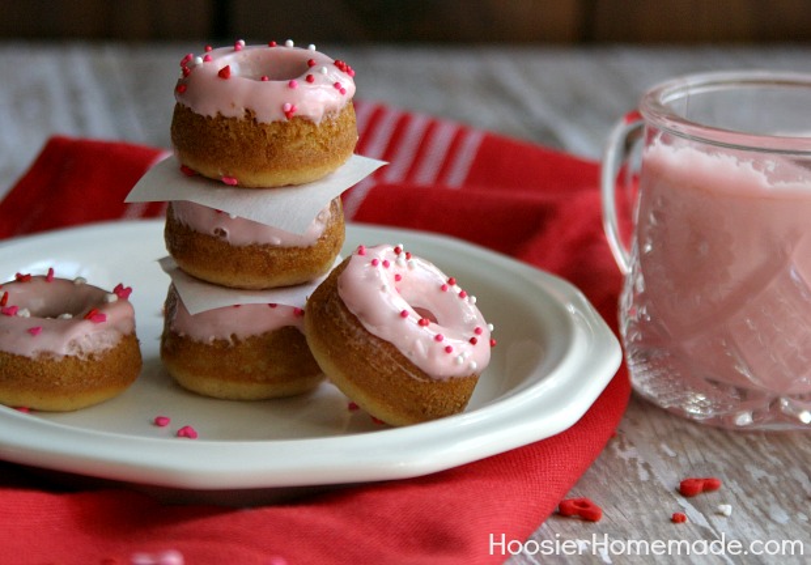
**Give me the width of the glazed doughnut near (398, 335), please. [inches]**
2.1

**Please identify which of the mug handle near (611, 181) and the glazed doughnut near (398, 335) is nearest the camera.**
glazed doughnut

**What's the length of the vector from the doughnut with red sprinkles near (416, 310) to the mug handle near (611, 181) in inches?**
4.3

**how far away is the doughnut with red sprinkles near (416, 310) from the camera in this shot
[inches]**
20.8

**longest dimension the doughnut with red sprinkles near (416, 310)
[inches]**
1.9

